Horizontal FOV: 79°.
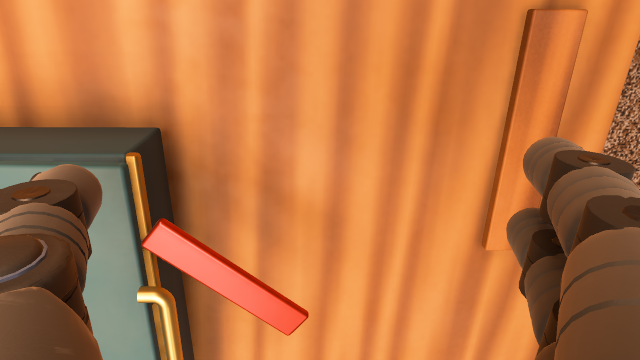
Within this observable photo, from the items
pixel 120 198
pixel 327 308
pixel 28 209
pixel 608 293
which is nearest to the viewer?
pixel 608 293

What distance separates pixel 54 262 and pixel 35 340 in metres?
0.024

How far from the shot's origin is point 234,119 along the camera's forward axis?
23.1 centimetres

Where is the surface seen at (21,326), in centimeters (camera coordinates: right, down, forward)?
(-5.1, 2.5, 6.8)

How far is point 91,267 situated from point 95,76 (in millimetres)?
104

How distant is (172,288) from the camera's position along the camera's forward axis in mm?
250

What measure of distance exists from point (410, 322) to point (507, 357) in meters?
0.091

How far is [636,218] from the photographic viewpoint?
0.083 metres

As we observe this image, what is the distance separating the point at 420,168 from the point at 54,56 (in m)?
0.219

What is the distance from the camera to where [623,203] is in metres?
0.091

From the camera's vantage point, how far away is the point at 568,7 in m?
0.214

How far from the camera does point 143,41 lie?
0.213 m

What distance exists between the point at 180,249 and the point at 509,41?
0.680ft

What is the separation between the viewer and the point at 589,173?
0.362 feet

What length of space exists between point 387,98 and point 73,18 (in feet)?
0.575

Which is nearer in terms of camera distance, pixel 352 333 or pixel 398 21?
pixel 398 21

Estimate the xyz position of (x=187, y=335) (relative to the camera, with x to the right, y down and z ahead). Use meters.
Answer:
(-0.095, 0.112, 0.282)

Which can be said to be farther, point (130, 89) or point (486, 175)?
point (486, 175)

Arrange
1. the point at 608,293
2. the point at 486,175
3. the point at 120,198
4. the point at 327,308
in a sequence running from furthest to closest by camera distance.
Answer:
the point at 327,308, the point at 486,175, the point at 120,198, the point at 608,293

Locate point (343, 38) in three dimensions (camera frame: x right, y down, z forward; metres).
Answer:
(0.013, -0.078, 0.216)

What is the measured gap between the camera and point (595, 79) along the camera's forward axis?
230mm

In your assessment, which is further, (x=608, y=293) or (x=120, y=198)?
(x=120, y=198)

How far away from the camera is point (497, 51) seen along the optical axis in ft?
0.728
